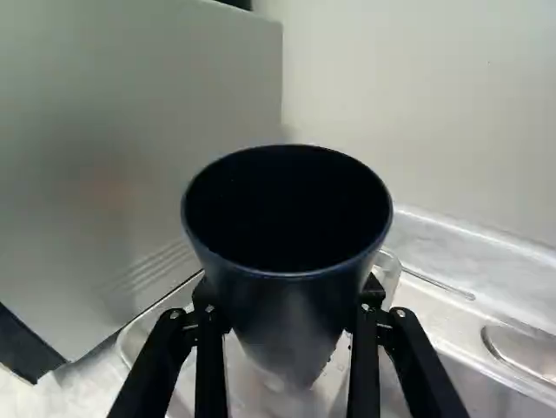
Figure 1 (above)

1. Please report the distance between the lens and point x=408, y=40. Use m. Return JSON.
{"value_m": 0.255}
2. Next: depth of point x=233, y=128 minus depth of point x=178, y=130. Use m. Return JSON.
{"value_m": 0.053}
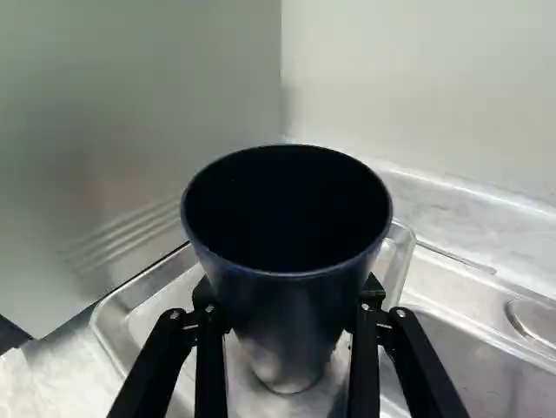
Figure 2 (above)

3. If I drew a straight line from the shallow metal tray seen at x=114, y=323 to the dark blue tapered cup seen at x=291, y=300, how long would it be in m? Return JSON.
{"value_m": 0.219}
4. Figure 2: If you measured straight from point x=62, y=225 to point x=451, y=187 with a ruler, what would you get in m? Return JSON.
{"value_m": 0.411}
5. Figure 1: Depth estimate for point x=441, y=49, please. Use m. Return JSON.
{"value_m": 0.242}
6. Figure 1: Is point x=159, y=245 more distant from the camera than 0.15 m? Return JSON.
{"value": true}
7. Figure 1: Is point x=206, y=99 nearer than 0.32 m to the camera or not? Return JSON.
{"value": true}
